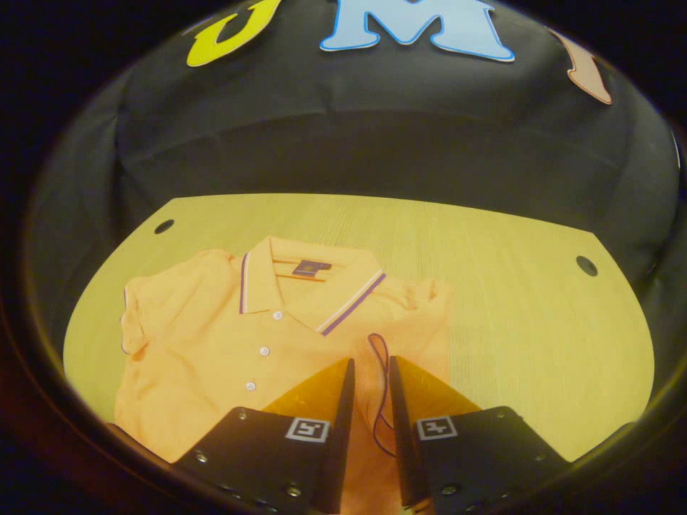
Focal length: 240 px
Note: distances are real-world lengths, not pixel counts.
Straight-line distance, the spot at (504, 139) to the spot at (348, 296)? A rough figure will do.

15 in.

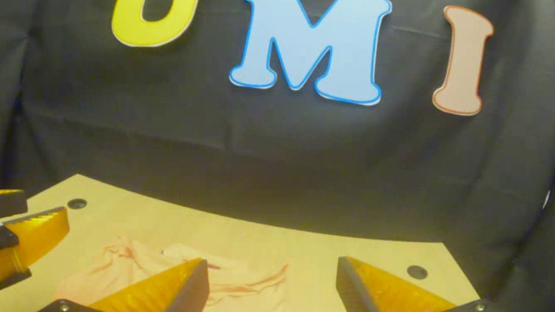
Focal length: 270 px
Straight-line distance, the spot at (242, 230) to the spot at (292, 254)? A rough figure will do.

5 in.

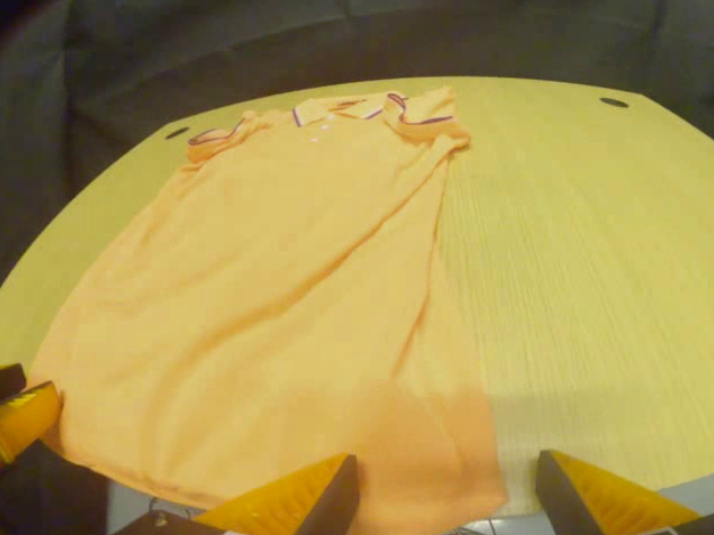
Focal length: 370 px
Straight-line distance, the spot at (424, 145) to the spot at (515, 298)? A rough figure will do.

9 in.

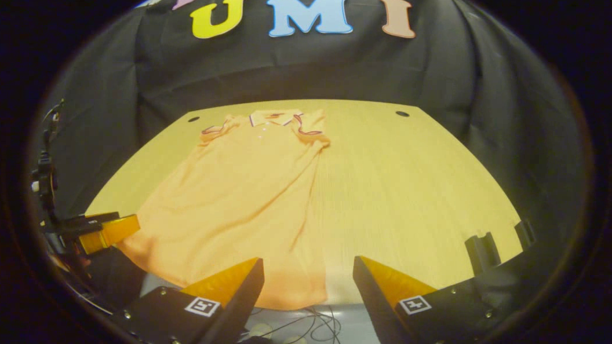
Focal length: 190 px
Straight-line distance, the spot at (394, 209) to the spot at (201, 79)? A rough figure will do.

39 in.

